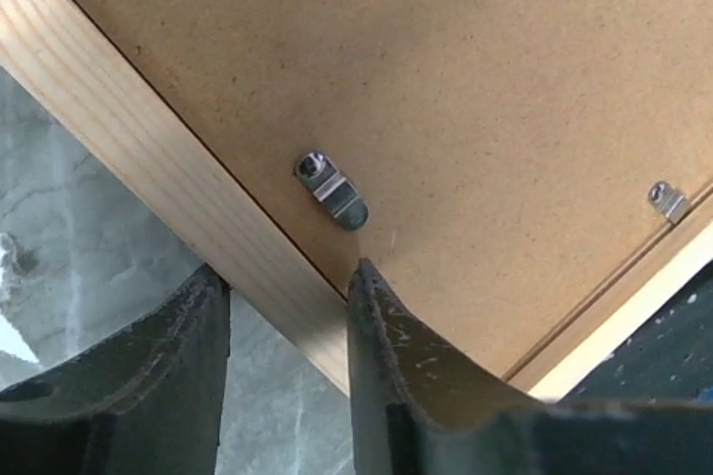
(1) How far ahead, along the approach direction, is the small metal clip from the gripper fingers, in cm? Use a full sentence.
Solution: The along-axis distance from the fingertips to the small metal clip works out to 0.9 cm.
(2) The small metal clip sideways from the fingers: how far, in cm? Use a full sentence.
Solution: For the fingers to line up with the small metal clip, the hand should shift 1.0 cm to the right.
